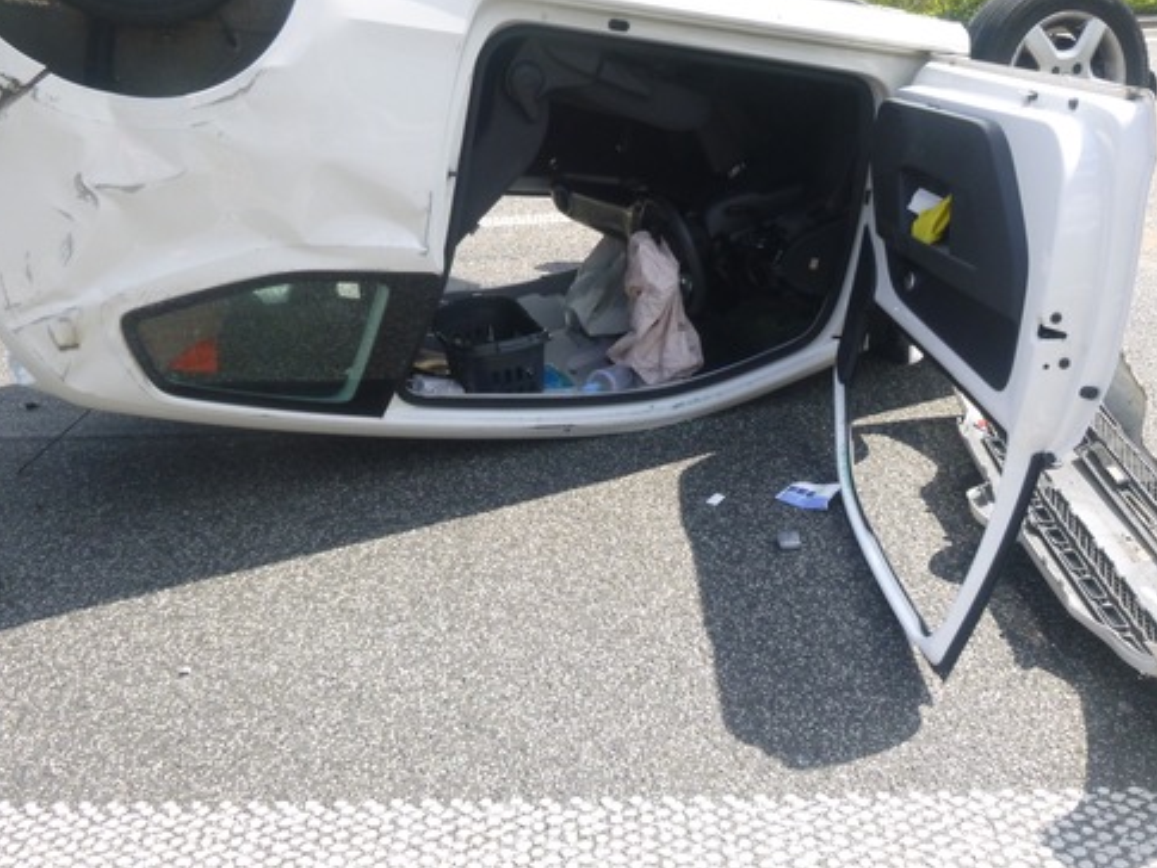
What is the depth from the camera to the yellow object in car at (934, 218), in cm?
292.9
